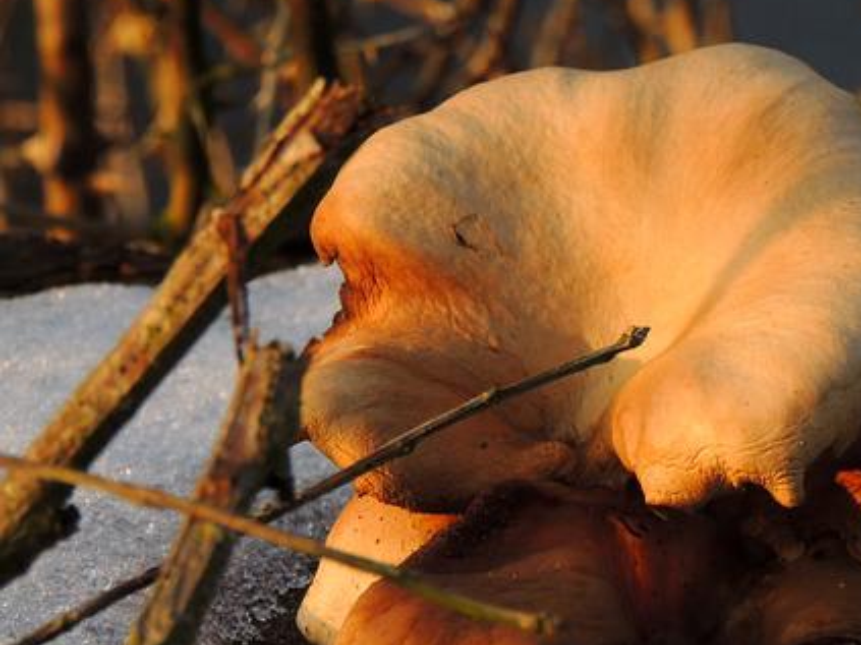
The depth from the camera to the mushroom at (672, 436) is 42.3 cm.
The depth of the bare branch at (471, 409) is 40.8 cm.
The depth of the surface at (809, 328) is 42.2 cm.
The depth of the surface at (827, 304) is 42.6 cm.
